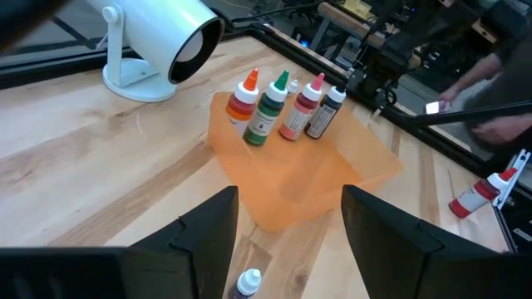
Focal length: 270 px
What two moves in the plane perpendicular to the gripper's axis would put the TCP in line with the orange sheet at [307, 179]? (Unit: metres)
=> right by 0.049 m, down by 0.123 m
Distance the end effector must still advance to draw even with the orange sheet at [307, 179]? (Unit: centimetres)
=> around 27.2 cm
